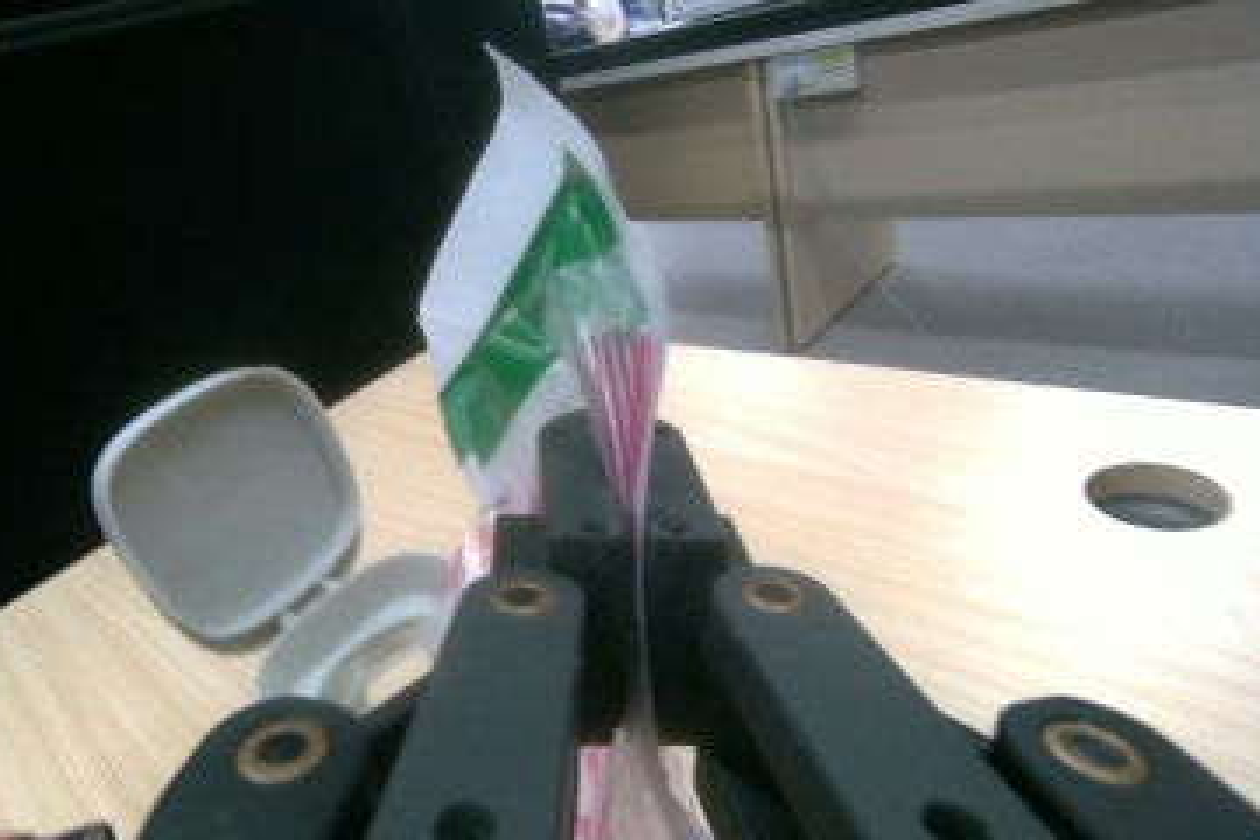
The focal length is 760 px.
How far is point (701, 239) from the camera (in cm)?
272.7
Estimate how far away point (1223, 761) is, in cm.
23.2
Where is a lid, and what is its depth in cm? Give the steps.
Position in the image: (225, 502)
Opposite edges: (161, 399), (305, 597)
Span in pixels = sqrt((305 - 161)^2 + (597 - 399)^2) = 245 px
Actual span: about 7.9 cm
Depth = focal length * actual span / span in pixels = 760 * 7.9 / 245 = 24.5 cm
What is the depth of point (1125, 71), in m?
1.24
